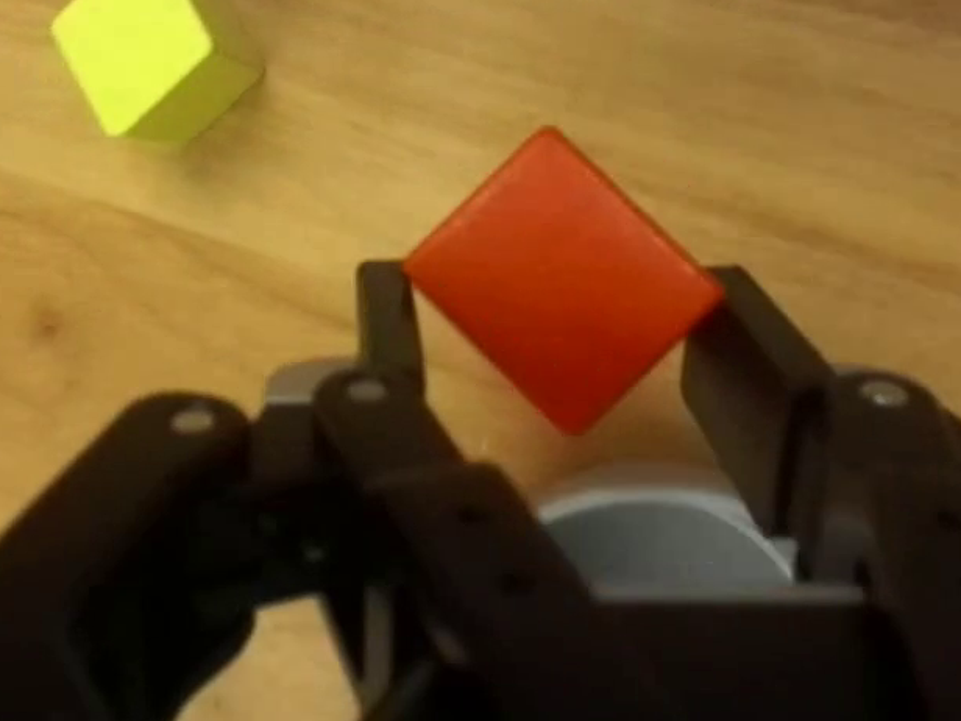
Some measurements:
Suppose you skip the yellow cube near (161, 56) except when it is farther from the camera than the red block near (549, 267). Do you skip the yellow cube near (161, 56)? no
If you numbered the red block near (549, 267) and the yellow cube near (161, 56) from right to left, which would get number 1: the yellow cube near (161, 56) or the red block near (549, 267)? the red block
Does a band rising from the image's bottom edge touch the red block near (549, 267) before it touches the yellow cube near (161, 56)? yes
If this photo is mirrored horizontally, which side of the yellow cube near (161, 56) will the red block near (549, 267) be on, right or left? left
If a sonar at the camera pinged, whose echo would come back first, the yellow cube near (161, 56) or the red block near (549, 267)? the red block
